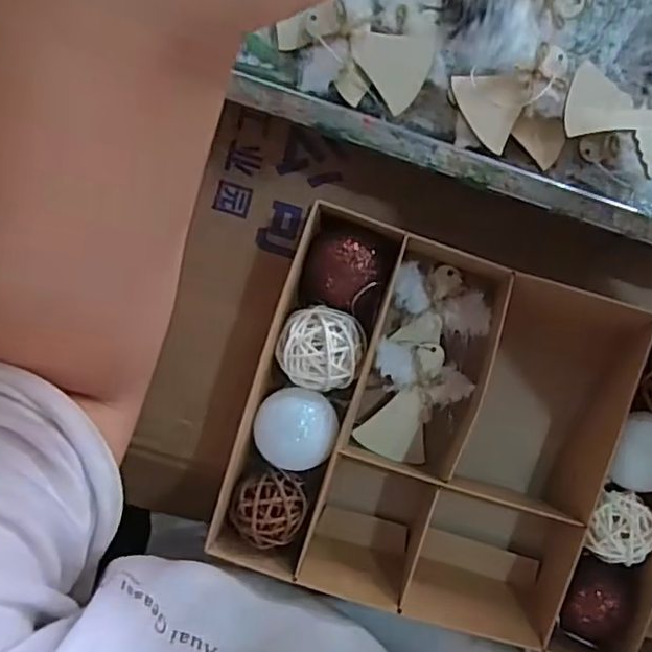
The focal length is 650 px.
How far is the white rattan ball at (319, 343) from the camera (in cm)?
30.5
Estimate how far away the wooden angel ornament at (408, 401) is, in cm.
32.0
